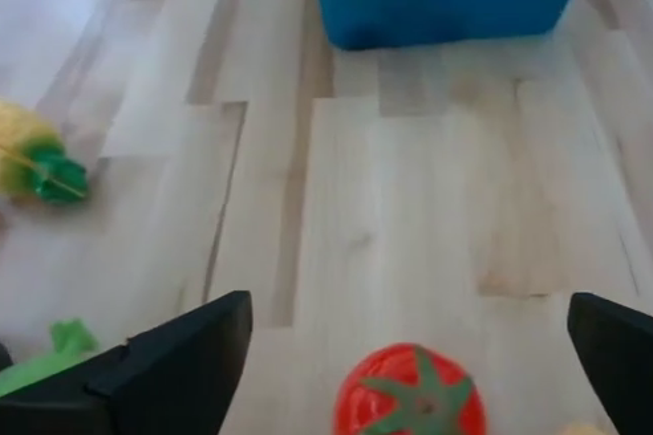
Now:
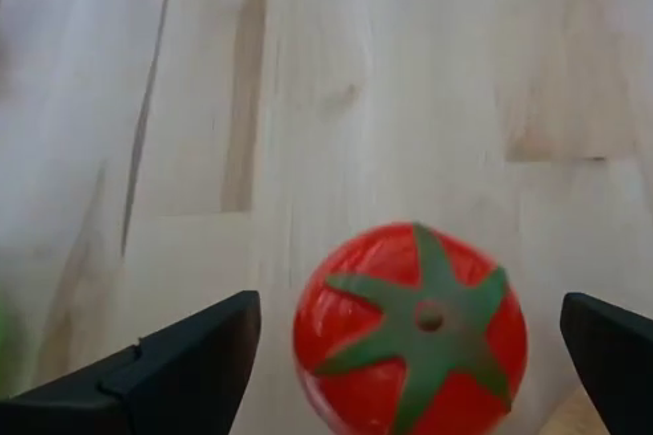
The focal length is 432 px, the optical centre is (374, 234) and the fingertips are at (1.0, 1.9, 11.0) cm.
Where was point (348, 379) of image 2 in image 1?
out of view
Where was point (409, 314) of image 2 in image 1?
[411, 404]
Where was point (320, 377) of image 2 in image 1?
out of view
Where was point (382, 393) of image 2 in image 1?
out of view
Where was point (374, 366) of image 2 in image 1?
out of view
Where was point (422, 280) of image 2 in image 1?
[420, 382]
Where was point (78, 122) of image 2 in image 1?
[165, 252]
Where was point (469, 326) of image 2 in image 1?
[449, 412]
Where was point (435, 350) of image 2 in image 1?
[428, 427]
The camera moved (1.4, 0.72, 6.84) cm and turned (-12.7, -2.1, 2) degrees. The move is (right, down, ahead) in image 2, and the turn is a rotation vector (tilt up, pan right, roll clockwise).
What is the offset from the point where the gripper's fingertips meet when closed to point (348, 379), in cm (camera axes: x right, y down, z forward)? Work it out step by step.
Match in image 1: out of view, so can't triangulate
Depth by eye ≈ 9.2 cm
Right of the camera = (x - centre x) × depth / focal length = (348 - 374) × 9.2 / 432 = -0.6 cm
Down from the camera = (y - centre y) × depth / focal length = (379 - 234) × 9.2 / 432 = 3.1 cm
Offset = (right, down, depth) - fingertips = (-0.6, 3.1, 9.2) - (1.0, 1.9, 11.0) = (-1.6, 1.2, -1.8) cm
Between the fingers? yes
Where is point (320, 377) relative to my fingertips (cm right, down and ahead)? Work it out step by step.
Match in image 1: out of view, so can't triangulate
Depth by eye ≈ 9.4 cm
Right of the camera = (x - centre x) × depth / focal length = (320 - 374) × 9.4 / 432 = -1.2 cm
Down from the camera = (y - centre y) × depth / focal length = (377 - 234) × 9.4 / 432 = 3.1 cm
Offset = (right, down, depth) - fingertips = (-1.2, 3.1, 9.4) - (1.0, 1.9, 11.0) = (-2.2, 1.2, -1.6) cm
Between the fingers? maybe
